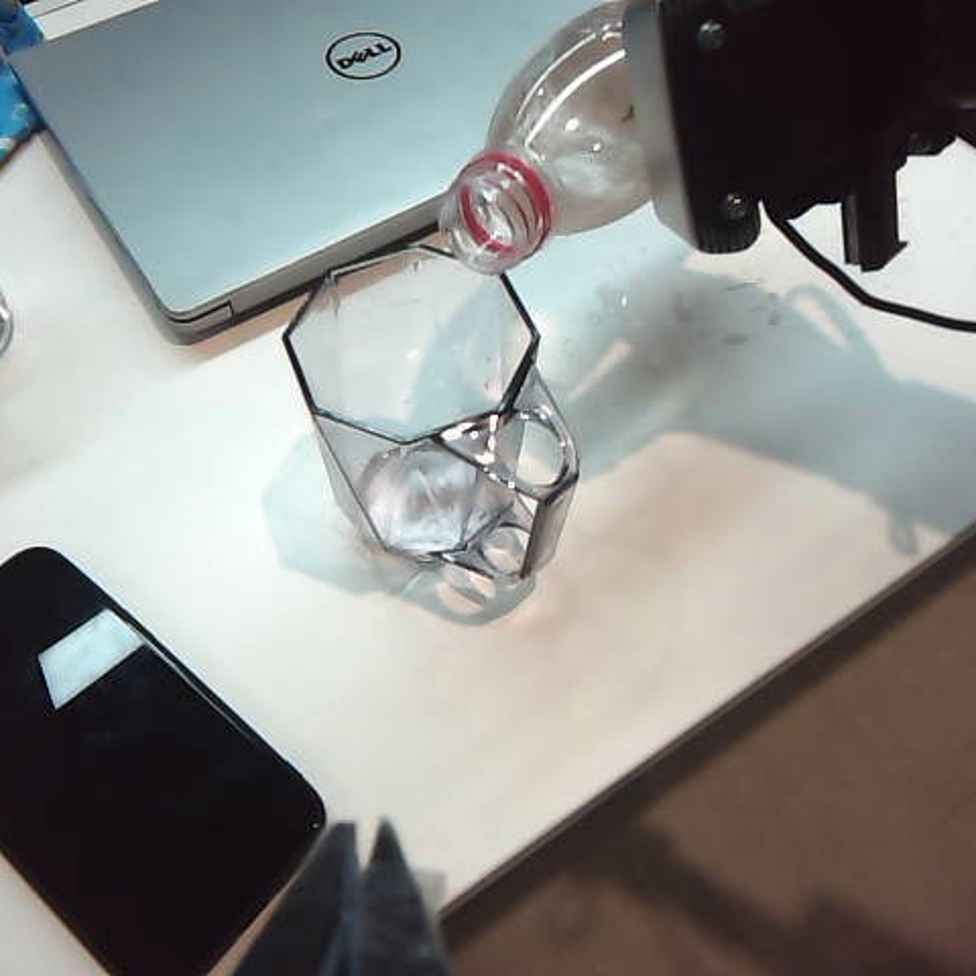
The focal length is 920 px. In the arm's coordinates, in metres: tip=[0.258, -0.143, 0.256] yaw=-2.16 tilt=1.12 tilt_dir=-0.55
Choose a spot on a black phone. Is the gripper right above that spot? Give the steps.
Black phone: at (125, 791)
Spot straight below the gripper: below the picture
Error right in the picture ≈ -0.116 m
Error up in the picture ≈ 0.071 m
Picture right, in the arm's axes = (cos(yaw), sin(yaw)) = (cos(-2.16), sin(-2.16)) = (-0.556, -0.831)
Picture up, in the arm's axes = (-sin(yaw), cos(yaw)) = (0.831, -0.556)
Move = error right × picture right + error up × picture up = -0.116 × (-0.556, -0.831) + 0.071 × (0.831, -0.556) = (0.123, 0.057) m
Goal = tip + move = (0.258, -0.143) + (0.123, 0.057) = (0.381, -0.086) m
Length of the move = √(0.123² + 0.057²) = 0.136 m
Lined up (within 0.02 m)? 0.136 ≥ 0.02, so no
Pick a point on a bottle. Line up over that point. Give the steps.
Bottle: at (560, 167)
Spot straight below the gripper: below the picture
Error right in the picture ≈ 0.032 m
Error up in the picture ≈ 0.221 m
Picture right, in the arm's axes = (cos(yaw), sin(yaw)) = (cos(-2.16), sin(-2.16)) = (-0.556, -0.831)
Picture up, in the arm's axes = (-sin(yaw), cos(yaw)) = (0.831, -0.556)
Move = error right × picture right + error up × picture up = 0.032 × (-0.556, -0.831) + 0.221 × (0.831, -0.556) = (0.166, -0.149) m
Goal = tip + move = (0.258, -0.143) + (0.166, -0.149) = (0.424, -0.292) m
Length of the move = √(0.166² + (-0.149)²) = 0.223 m
Lined up already (within 0.02 m)? 0.223 ≥ 0.02, so no
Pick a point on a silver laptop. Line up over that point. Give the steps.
Silver laptop: at (257, 143)
Spot straight below the gripper: below the picture
Error right in the picture ≈ -0.108 m
Error up in the picture ≈ 0.383 m
Picture right, in the arm's axes = (cos(yaw), sin(yaw)) = (cos(-2.16), sin(-2.16)) = (-0.556, -0.831)
Picture up, in the arm's axes = (-sin(yaw), cos(yaw)) = (0.831, -0.556)
Move = error right × picture right + error up × picture up = -0.108 × (-0.556, -0.831) + 0.383 × (0.831, -0.556) = (0.378, -0.123) m
Goal = tip + move = (0.258, -0.143) + (0.378, -0.123) = (0.636, -0.266) m
Length of the move = √(0.378² + (-0.123)²) = 0.398 m
Lined up already (within 0.02 m)? 0.398 ≥ 0.02, so no
